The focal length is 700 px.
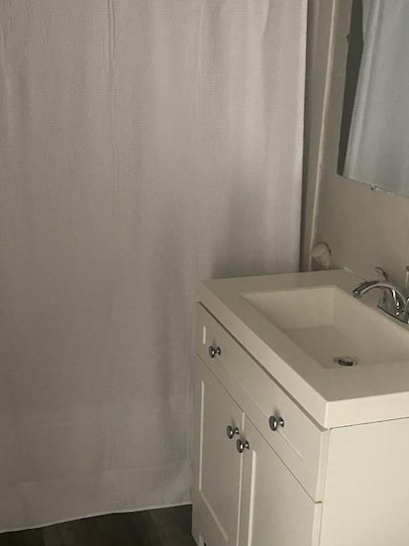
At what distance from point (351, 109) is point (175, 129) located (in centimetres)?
50

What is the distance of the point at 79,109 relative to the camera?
6.33 ft

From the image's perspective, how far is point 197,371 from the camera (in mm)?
2004

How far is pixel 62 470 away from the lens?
2.22 metres

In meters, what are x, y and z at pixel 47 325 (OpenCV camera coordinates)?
(-0.48, 0.16, 2.09)

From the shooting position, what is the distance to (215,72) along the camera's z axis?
202 centimetres

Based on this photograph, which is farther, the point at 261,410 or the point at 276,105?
the point at 276,105

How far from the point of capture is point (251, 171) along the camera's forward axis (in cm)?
215

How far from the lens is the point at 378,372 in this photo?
55.5 inches

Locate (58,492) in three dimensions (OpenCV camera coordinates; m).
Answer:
(-0.47, 0.71, 2.23)

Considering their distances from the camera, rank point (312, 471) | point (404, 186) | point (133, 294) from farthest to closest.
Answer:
point (133, 294)
point (404, 186)
point (312, 471)

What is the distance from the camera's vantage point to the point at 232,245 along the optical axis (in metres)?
2.20

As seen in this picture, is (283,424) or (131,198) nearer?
(283,424)

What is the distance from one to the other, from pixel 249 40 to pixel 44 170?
699 mm

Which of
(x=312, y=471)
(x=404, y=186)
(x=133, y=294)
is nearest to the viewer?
(x=312, y=471)

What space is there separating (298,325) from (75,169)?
30.1 inches

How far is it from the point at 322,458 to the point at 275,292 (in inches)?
25.5

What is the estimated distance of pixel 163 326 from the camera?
2200 millimetres

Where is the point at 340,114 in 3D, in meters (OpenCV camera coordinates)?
(0.40, -0.47, 2.08)

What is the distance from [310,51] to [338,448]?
1.33 meters

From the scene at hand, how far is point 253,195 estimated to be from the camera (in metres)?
2.18

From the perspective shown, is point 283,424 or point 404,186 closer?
point 283,424

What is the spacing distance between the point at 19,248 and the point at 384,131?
1.07 metres
